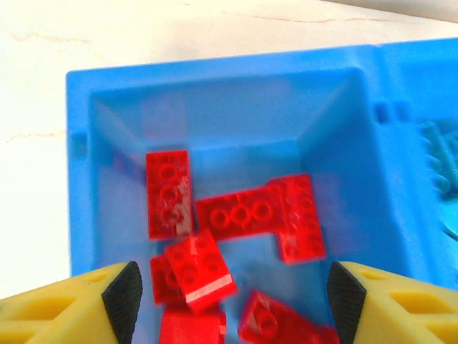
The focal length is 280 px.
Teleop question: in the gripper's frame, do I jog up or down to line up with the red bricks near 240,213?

It's down in the gripper's frame.

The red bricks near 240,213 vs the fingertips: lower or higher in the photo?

In the photo, the red bricks near 240,213 appears higher than the fingertips.

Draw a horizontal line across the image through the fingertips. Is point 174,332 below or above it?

In the image, point 174,332 is below the fingertips.

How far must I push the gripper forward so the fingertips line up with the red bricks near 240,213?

Still 0.102 meters.

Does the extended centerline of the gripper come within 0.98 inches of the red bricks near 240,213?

no

